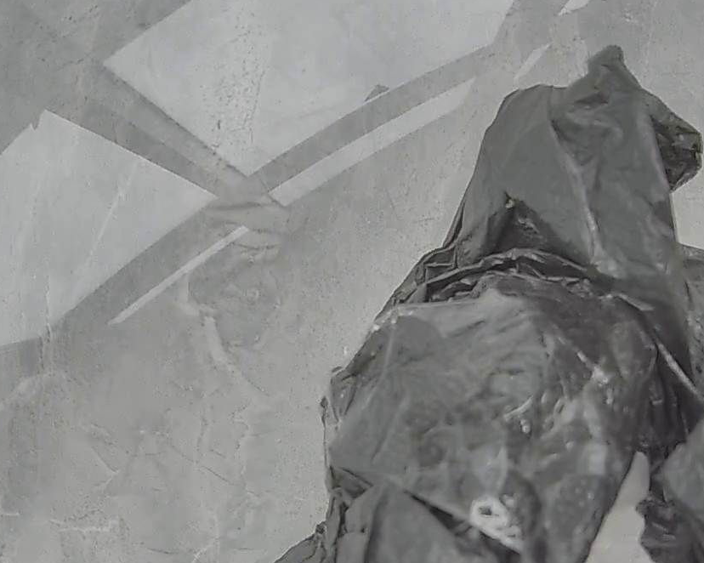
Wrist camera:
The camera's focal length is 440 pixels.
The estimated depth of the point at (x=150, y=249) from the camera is 13 cm.
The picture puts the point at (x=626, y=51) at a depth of 12 cm.
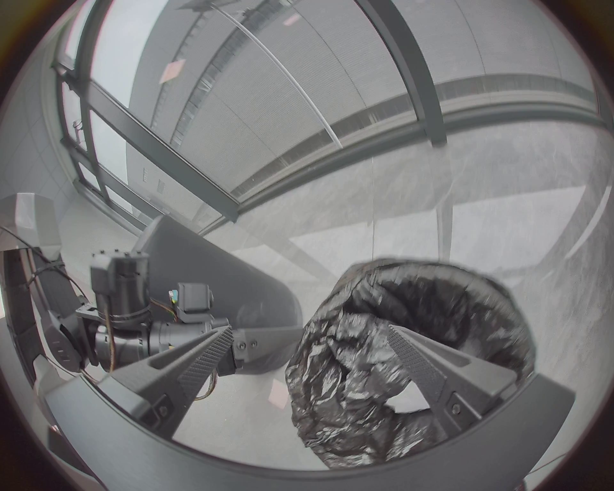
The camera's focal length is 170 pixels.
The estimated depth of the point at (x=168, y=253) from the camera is 24 cm.
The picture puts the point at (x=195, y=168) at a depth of 112 cm.
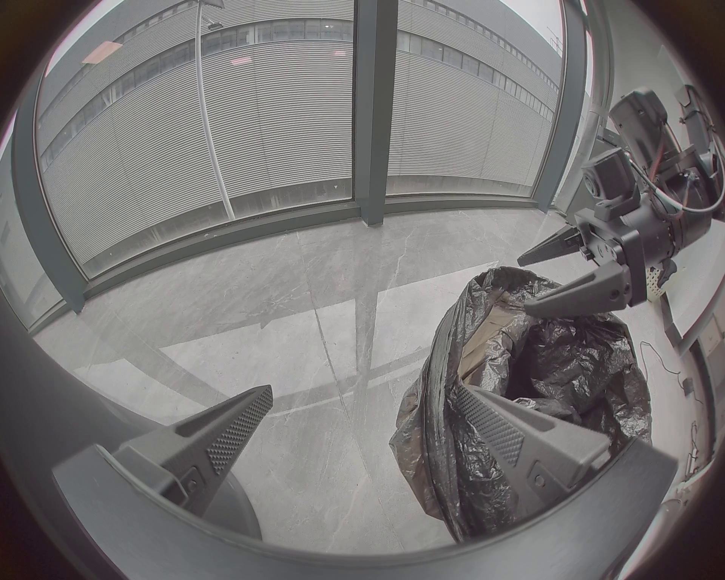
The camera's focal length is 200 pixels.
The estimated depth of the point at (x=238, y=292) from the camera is 48 cm.
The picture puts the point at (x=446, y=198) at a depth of 87 cm.
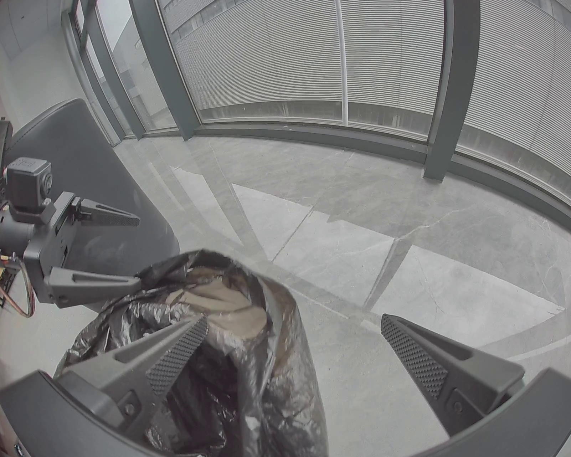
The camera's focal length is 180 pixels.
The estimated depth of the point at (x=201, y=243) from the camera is 49 cm.
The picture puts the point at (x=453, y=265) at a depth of 31 cm.
